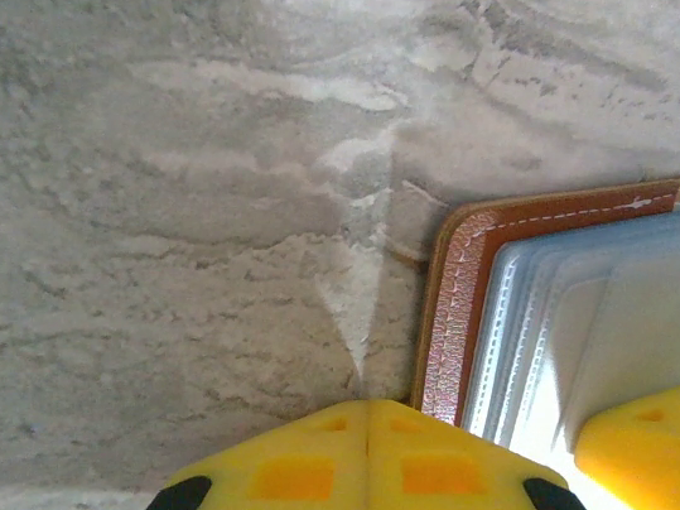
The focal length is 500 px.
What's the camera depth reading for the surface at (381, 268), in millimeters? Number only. 80
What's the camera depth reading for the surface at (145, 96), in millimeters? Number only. 55
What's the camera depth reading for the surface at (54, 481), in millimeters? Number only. 74
